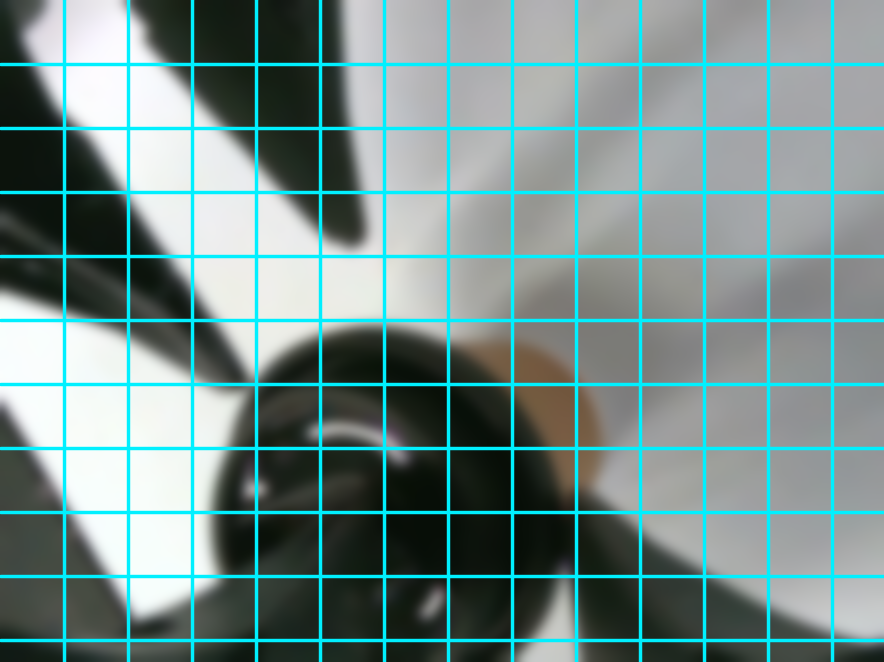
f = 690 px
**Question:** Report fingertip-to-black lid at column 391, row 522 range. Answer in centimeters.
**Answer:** 1.8 cm

